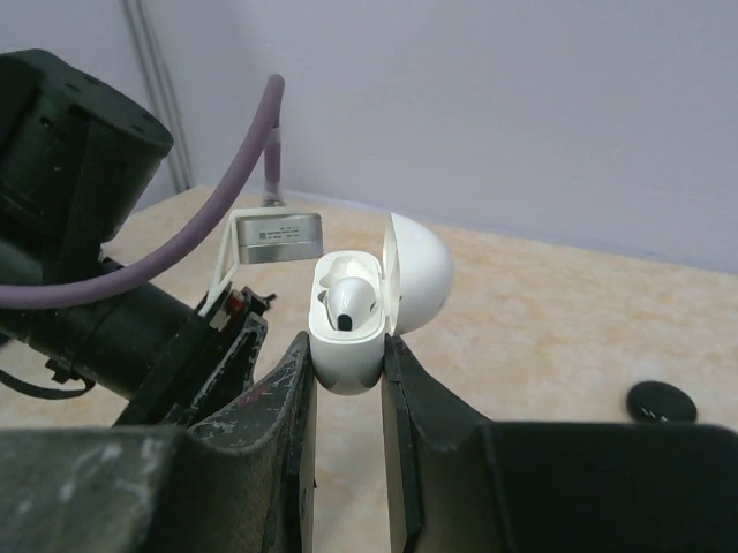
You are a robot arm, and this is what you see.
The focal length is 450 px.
Question: Depth reading at the surface at (416, 529)? Use millimeters. Roughly is fine. Spell it out.
Answer: seventy-six millimetres

Question: How far does the camera sit from the surface at (215, 341)? Use millimeters. Roughly is fine. Spell it out.
Answer: two hundred nineteen millimetres

Question: Is the camera more than 20 millimetres away from the surface at (44, 466)?
Answer: yes

Question: Please report the distance between the lens and the surface at (262, 355). Use millimeters. Roughly is fine. Spell it out.
Answer: four hundred fifty-three millimetres

Question: Of the surface at (567, 387) and the surface at (363, 158), which sits deeper in the scene?
Answer: the surface at (363, 158)

Question: Estimate depth: the surface at (45, 58). Use millimeters. Roughly is fine. Spell it out.
Answer: one hundred eighty-six millimetres

